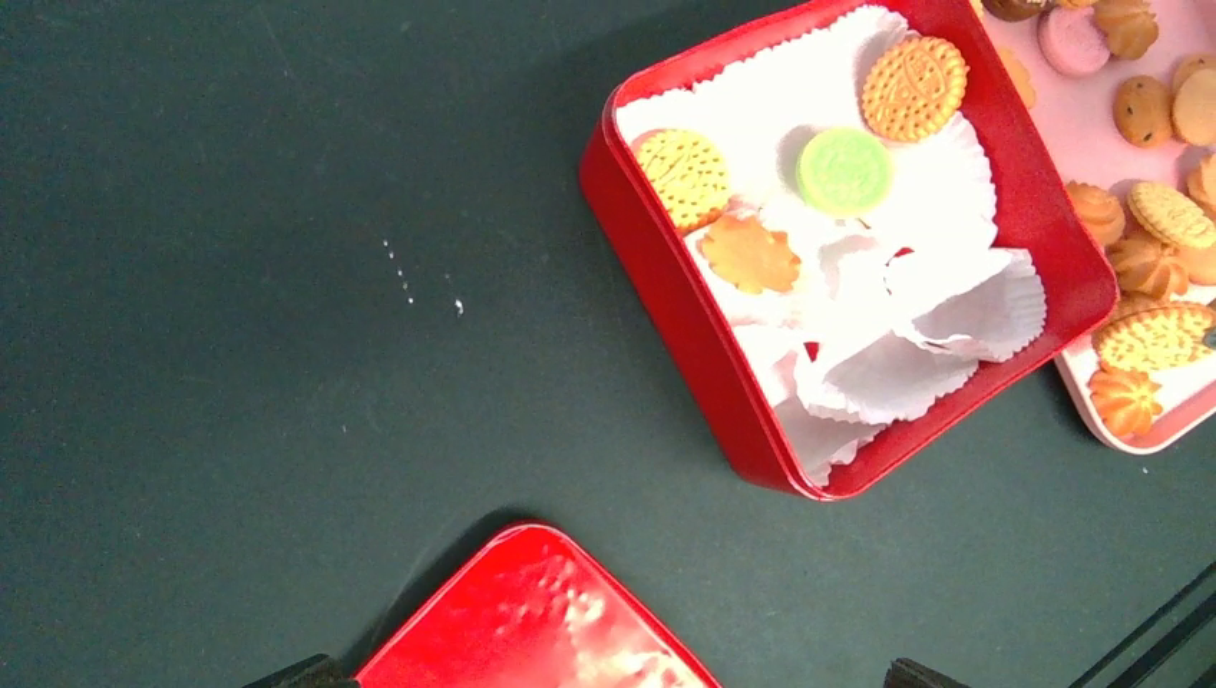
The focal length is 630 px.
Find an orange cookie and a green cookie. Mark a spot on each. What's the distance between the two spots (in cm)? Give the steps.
Orange cookie: at (753, 261), depth ≈ 27.7 cm
Green cookie: at (846, 171), depth ≈ 28.7 cm
Gap across the image ≈ 6.3 cm
Depth gap = 28.7 - 27.7 = 1.0 cm
Total distance = √(gap across the image² + depth gap²) = √(6.3² + 1.0²) = 6.4 cm
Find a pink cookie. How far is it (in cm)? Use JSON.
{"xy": [1074, 49], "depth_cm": 34.8}
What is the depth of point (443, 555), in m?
0.257
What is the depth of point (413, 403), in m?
0.261
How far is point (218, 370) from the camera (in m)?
0.246
